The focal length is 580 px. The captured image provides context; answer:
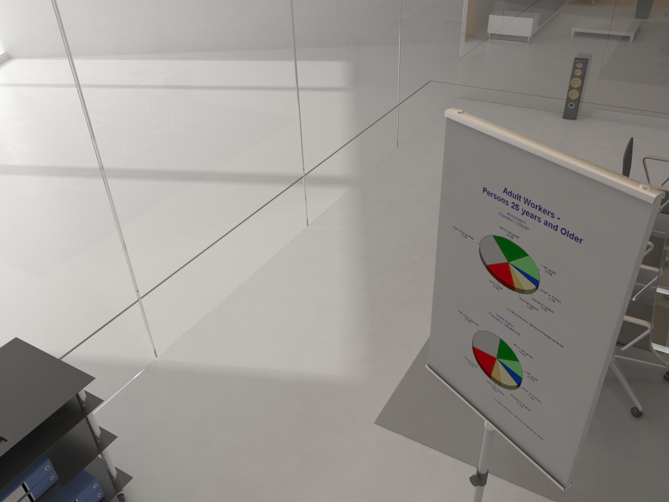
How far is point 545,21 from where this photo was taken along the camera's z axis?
679cm

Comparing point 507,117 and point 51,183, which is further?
point 507,117

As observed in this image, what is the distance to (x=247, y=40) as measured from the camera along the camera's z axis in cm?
384

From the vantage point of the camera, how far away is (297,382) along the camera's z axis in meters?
3.65

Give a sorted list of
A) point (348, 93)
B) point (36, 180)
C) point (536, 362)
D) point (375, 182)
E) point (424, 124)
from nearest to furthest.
point (536, 362) < point (36, 180) < point (348, 93) < point (375, 182) < point (424, 124)

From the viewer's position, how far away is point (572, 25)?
21.9 ft

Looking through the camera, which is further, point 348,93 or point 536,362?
point 348,93

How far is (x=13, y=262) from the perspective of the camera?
2776mm

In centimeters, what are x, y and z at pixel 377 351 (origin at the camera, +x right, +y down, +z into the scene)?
(28, 67, 385)

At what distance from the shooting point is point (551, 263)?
1572 mm

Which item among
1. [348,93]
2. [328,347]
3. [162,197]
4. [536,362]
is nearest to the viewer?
[536,362]

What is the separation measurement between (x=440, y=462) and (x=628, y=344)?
1214 mm

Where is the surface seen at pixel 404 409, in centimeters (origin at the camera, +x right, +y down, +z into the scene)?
(41, 94, 343)

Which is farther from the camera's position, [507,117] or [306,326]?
[507,117]

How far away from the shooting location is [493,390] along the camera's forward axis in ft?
6.52

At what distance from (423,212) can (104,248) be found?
299cm

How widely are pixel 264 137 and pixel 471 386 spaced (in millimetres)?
2746

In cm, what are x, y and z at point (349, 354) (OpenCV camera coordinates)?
(10, 69, 383)

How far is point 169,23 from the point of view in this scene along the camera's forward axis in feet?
10.6

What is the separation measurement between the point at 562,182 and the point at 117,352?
2.93 metres

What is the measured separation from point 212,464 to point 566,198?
249cm

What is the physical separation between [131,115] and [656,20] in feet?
18.9

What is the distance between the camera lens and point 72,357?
324cm
